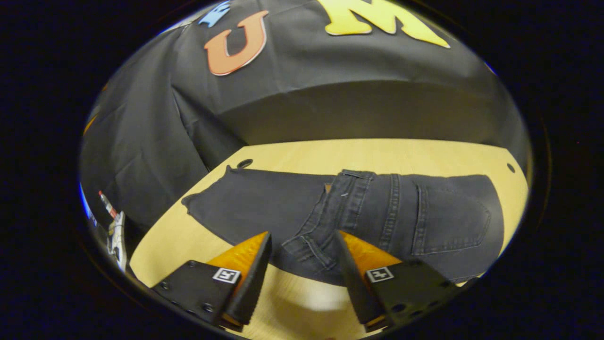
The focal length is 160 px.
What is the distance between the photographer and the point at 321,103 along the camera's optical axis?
365 mm

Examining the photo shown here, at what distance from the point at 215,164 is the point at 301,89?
0.585 meters

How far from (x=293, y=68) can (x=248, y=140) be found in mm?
361

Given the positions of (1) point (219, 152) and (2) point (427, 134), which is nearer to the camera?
(2) point (427, 134)

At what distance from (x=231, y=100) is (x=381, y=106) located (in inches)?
19.17

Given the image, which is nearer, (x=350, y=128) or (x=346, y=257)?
(x=346, y=257)

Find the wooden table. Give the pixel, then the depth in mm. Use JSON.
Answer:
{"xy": [302, 151], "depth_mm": 438}

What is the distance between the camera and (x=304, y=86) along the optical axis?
340mm

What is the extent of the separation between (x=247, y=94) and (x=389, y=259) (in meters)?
0.546

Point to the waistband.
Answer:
[325,217]

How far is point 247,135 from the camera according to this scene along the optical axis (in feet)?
1.796

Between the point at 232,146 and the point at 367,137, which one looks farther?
the point at 232,146

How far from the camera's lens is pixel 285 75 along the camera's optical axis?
331 millimetres

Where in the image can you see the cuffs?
(203,203)

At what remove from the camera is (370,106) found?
325 millimetres

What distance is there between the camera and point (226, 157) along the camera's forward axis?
0.643 meters

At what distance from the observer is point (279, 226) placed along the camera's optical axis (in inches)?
8.36

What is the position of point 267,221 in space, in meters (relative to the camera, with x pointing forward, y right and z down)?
(0.227, -0.057, 0.088)

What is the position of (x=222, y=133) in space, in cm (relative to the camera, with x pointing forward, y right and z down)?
(55.8, -33.8, -19.1)

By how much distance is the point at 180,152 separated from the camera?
0.620 meters

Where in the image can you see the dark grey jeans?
(424,212)
